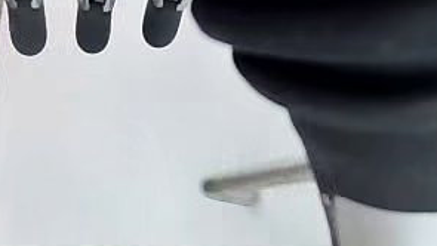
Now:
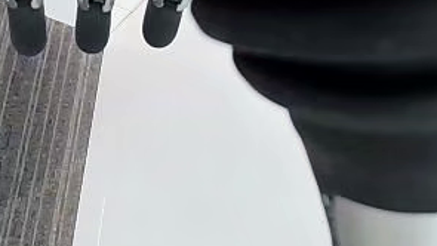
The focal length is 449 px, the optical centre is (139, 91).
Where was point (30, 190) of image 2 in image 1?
out of view
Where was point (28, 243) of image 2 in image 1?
out of view
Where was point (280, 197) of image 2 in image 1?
[138, 113]
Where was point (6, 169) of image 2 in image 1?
out of view
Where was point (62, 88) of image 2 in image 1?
out of view
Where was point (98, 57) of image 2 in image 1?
out of view
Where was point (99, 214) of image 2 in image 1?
out of view
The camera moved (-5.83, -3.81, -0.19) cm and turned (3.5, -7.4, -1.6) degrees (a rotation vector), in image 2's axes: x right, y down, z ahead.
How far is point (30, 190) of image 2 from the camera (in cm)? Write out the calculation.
Same point in image 1: out of view, so can't triangulate
Depth by eye: about 64.1 cm
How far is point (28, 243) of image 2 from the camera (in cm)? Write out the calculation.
Same point in image 1: out of view, so can't triangulate
Depth by eye: about 62.0 cm
